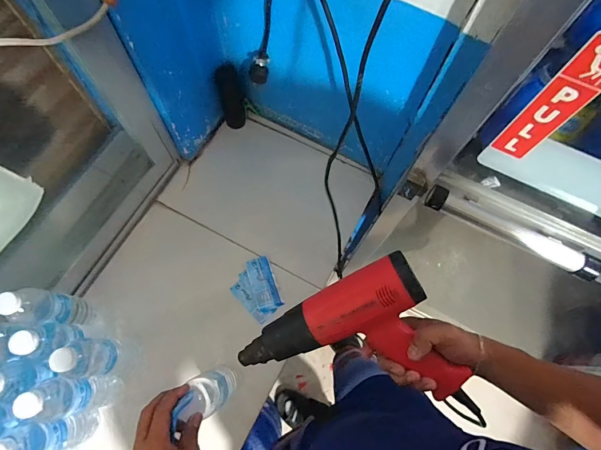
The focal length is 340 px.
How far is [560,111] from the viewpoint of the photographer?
0.425m

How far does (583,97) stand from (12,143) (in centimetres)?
94.3

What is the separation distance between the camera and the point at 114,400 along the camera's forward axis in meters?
0.610

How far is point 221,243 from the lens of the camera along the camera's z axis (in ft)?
2.389

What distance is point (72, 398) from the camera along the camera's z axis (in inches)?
19.51

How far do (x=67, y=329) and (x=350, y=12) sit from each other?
0.640 metres

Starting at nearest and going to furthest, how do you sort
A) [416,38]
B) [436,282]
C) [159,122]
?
[416,38]
[159,122]
[436,282]

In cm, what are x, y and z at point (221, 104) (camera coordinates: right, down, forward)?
(-18.1, -27.5, 78.8)

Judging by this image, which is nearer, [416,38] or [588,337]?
[416,38]

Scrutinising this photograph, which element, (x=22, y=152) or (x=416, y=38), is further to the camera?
(x=22, y=152)

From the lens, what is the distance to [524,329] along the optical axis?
154.3cm

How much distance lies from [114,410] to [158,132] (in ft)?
1.710

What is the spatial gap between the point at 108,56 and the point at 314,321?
1.540 feet

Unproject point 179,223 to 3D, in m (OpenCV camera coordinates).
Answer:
(-0.263, -0.004, 0.744)

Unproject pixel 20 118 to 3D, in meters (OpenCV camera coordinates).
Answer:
(-0.562, -0.213, 0.692)

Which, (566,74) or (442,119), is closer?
(566,74)

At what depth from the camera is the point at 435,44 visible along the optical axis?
1.581ft

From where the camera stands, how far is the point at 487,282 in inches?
61.73

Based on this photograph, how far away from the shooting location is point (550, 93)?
0.415 metres

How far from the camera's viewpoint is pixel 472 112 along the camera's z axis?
1.577 ft

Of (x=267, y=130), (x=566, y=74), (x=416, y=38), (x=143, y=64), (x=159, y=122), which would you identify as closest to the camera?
(x=566, y=74)

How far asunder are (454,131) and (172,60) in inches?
18.95

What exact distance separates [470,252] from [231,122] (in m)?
1.257
